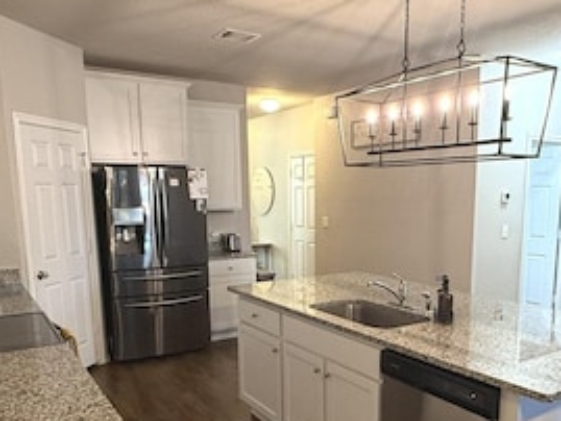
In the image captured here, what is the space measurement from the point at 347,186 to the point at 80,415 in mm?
4805

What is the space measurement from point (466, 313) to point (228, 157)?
140 inches

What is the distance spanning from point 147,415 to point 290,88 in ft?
12.5

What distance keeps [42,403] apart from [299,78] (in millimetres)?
4410

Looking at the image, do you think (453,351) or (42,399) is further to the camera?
(453,351)

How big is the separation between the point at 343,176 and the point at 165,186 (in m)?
2.14

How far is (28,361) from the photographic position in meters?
1.93

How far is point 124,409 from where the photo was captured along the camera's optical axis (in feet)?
11.8

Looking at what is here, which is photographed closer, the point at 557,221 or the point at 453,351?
the point at 453,351

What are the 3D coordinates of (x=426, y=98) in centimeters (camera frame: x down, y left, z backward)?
(-53, -75, -267)

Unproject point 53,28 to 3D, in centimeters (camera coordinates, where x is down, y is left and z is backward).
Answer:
(-120, 152, -398)

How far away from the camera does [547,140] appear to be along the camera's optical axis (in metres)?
4.88

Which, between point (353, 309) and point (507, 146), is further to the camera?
point (507, 146)

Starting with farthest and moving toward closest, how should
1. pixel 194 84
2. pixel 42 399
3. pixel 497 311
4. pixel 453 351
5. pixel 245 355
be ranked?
pixel 194 84 > pixel 245 355 > pixel 497 311 > pixel 453 351 > pixel 42 399

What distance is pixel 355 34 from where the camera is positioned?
13.0 feet

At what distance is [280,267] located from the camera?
7.91 metres

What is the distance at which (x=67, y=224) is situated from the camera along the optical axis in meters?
4.30

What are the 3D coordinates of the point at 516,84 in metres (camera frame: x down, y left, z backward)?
(-1.07, -2.09, -4.61)

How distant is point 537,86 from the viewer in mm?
4790

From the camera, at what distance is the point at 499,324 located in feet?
7.61

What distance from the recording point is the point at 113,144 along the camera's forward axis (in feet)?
15.7

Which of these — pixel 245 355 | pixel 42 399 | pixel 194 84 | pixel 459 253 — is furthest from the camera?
pixel 194 84

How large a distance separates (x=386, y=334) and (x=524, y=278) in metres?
3.59
